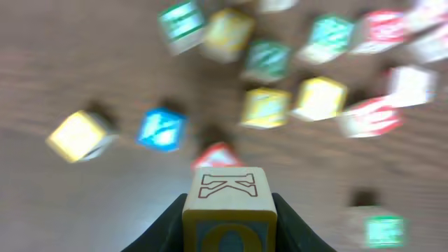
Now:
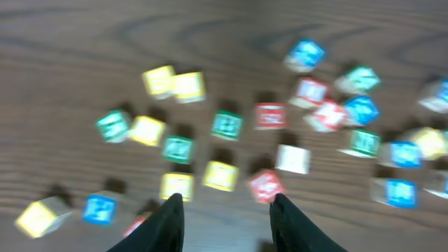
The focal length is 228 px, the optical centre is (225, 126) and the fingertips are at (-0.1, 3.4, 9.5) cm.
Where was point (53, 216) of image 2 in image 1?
[101, 132]
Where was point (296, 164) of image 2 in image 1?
[416, 91]
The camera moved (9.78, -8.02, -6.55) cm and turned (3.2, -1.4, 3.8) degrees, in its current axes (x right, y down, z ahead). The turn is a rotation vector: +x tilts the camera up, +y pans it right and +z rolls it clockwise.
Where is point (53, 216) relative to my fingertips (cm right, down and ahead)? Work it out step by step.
Match in image 1: (101, 132)
Lens distortion: small
Without the rotation = (101, 132) rotated by (-3.2, 1.4, -3.8) degrees = (109, 153)
Shift in y = 153 - 216 = -63 px
Pixels from centre = 153 - 126 = 27 px
Depth = (focal length * move down - pixels from centre * move ahead) / shift = (228 * (-8.02) - 27 * (-6.55)) / (-63) = (-1828.56 - (-176.85)) / (-63) = -1651.71 / (-63) = 26.2 cm
Right of the camera ~ -20.1 cm
Down from the camera ~ 10.5 cm
Offset = (right, down, depth) - fingertips = (-20.1, 10.5, 26.2) - (-0.1, 3.4, 9.5) = (-20.0, 7.1, 16.7) cm
Between the fingers? no
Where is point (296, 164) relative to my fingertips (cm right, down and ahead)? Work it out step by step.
Match in image 1: (416, 91)
Lens distortion: small
Without the rotation = (416, 91) rotated by (-3.2, 1.4, -3.8) degrees = (422, 90)
Shift in x = 422 - 296 = 126 px
Pixels from centre = 422 - 225 = 197 px
Depth = (focal length * move right - pixels from centre * move ahead) / shift = (228 * 9.78 - 197 * (-6.55)) / 126 = (2229.84 - (-1290.35)) / 126 = 3520.19 / 126 = 27.9 cm
Right of the camera = (x - centre x) * depth / focal length = (296 - 225) * 27.9 / 228 = 8.7 cm
Down from the camera = (y - centre y) * depth / focal length = (164 - 126) * 27.9 / 228 = 4.7 cm
Offset = (right, down, depth) - fingertips = (8.7, 4.7, 27.9) - (-0.1, 3.4, 9.5) = (8.8, 1.3, 18.4) cm
Between the fingers? no
